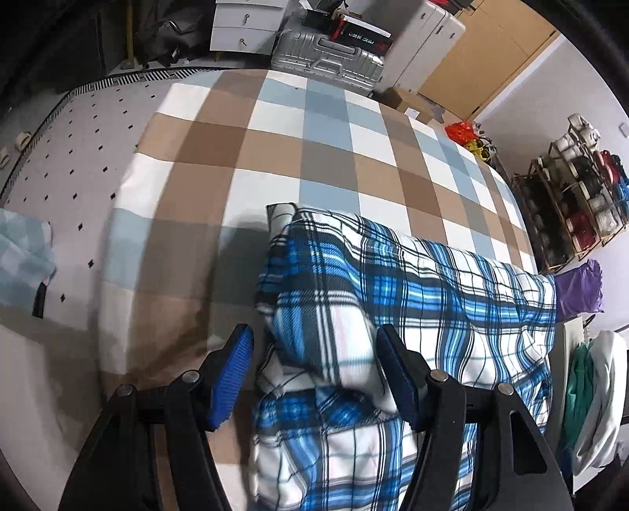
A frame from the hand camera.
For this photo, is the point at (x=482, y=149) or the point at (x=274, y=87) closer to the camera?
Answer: point at (x=274, y=87)
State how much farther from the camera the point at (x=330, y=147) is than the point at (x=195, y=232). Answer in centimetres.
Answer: 9.3
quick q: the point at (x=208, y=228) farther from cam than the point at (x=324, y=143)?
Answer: nope
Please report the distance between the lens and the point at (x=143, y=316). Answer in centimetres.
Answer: 14.0
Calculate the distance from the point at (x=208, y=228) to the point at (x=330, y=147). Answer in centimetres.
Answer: 18.1
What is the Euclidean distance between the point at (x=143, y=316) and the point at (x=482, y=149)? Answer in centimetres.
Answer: 187.0
